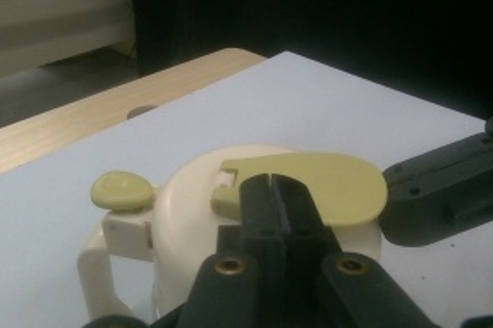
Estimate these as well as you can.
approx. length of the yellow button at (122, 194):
0.021 m
